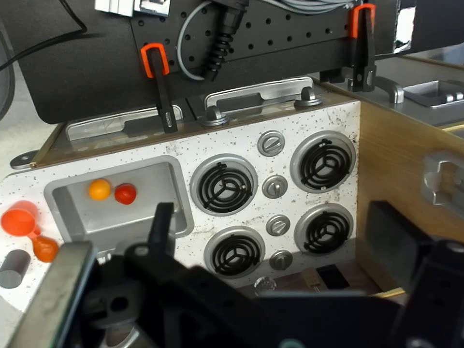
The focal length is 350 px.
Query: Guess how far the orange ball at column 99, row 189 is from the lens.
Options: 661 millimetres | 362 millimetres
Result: 661 millimetres
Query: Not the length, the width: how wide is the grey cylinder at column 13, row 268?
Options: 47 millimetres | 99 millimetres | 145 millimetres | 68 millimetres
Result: 47 millimetres
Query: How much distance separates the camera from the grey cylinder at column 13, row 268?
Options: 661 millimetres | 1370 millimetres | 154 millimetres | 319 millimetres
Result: 661 millimetres
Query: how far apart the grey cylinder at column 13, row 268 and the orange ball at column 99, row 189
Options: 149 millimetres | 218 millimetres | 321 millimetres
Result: 218 millimetres
